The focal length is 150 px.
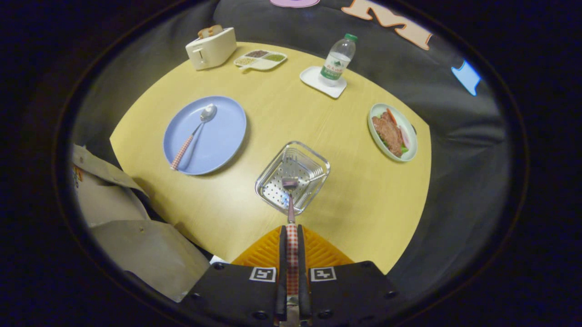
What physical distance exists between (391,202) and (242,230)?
1.209 feet

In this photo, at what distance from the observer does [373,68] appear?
0.39 meters

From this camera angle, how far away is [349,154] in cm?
33.7

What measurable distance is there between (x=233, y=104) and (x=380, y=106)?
41.3 centimetres

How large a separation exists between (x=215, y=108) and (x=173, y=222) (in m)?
0.34

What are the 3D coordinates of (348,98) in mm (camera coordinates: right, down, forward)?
(164, -245, 382)

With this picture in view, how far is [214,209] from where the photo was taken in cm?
27.0

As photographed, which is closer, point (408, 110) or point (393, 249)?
point (393, 249)

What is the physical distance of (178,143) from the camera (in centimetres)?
27.3

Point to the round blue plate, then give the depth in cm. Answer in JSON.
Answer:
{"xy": [205, 135], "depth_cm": 29.1}

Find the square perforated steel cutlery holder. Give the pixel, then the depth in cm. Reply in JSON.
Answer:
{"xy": [276, 192], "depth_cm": 27.2}

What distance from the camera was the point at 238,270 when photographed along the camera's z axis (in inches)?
2.39

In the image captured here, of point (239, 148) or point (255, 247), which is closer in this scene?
point (255, 247)

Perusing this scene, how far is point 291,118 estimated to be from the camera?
0.34 meters

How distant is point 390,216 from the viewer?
1.028 feet

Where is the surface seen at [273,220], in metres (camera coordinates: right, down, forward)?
(-0.043, 0.118, 0.280)

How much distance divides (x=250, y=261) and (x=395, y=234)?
1.329 ft

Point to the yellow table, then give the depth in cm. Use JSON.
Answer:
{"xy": [354, 195], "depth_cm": 31.5}

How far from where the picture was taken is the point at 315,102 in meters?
0.36

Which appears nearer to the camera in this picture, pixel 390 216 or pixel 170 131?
pixel 170 131
